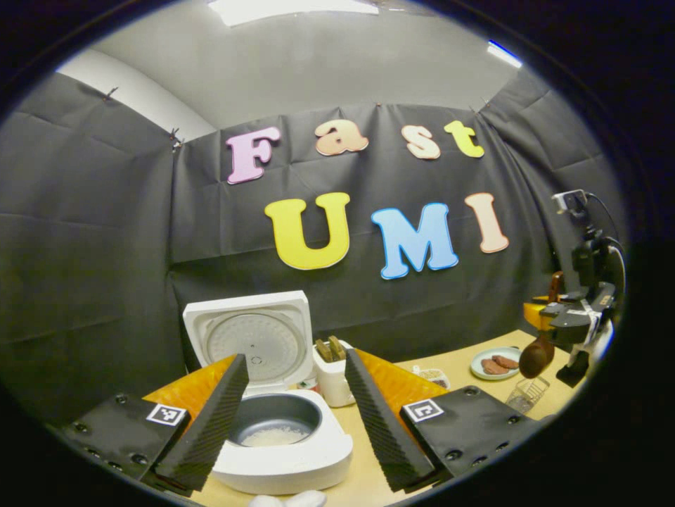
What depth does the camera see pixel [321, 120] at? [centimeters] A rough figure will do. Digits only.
104
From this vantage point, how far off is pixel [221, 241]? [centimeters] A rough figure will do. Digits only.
92
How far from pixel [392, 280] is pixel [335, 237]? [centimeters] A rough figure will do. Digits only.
31
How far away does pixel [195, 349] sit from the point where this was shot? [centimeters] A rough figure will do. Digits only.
37
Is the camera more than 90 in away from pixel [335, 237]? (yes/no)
No
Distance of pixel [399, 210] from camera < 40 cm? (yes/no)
No
